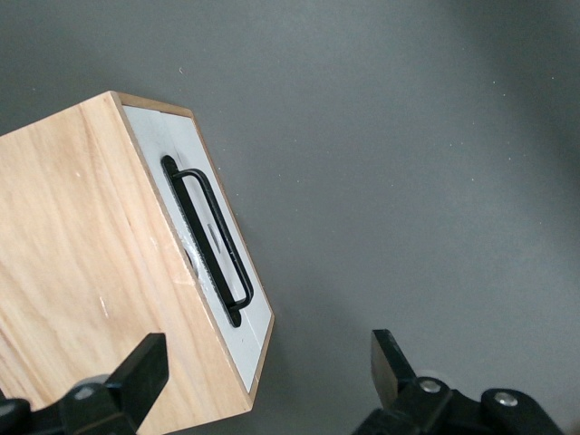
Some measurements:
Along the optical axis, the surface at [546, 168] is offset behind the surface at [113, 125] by 18.2 cm.
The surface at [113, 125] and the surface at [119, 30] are 27.5 cm apart.
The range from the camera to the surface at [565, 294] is 53.2 cm.
